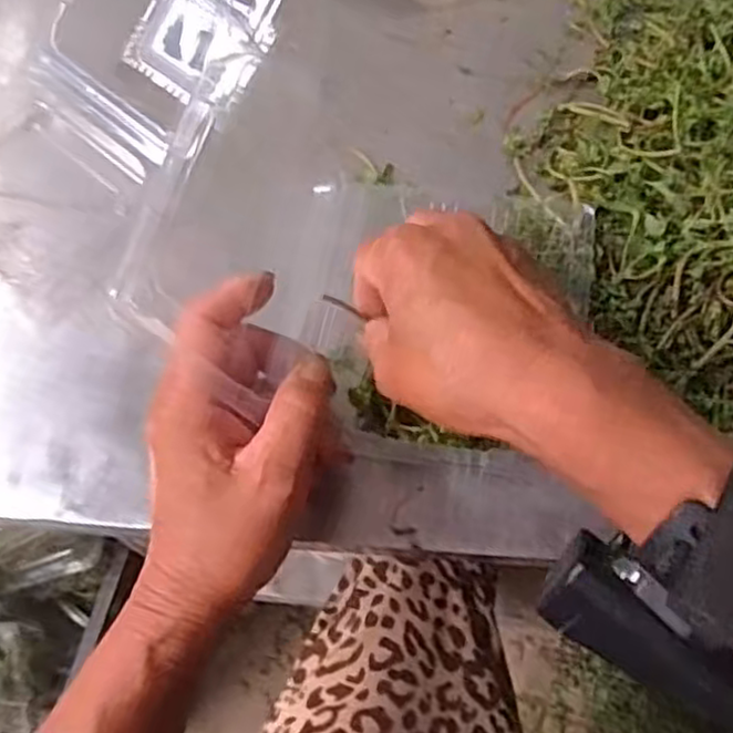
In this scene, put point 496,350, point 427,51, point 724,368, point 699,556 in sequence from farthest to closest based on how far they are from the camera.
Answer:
point 427,51 → point 724,368 → point 496,350 → point 699,556

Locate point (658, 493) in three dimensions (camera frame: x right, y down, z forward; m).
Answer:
(0.087, 0.037, 0.229)

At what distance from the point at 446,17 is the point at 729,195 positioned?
0.228 metres

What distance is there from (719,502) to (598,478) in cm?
3.4

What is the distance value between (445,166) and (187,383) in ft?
0.696

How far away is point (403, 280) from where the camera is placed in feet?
0.911

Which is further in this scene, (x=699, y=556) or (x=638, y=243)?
(x=638, y=243)

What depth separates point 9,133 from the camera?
1.494 feet

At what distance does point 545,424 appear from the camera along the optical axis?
0.240 meters

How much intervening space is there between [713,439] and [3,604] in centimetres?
79.9

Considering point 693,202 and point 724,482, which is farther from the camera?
point 693,202

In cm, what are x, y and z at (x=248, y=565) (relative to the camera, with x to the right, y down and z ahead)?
(-4.3, 7.3, 29.0)

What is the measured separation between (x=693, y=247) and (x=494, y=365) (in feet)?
0.590

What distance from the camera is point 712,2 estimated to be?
464 millimetres

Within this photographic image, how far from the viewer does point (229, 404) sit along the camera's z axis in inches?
11.80

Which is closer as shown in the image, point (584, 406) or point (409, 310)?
point (584, 406)

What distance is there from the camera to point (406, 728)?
462 millimetres

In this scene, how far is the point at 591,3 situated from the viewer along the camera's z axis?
47.8cm

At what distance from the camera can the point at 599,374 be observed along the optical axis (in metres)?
0.243

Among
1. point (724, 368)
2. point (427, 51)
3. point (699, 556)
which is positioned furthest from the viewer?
point (427, 51)

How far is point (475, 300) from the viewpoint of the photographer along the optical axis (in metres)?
0.262

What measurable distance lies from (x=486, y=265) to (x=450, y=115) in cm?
20.9

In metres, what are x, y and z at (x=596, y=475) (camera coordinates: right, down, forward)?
(0.070, 0.033, 0.235)
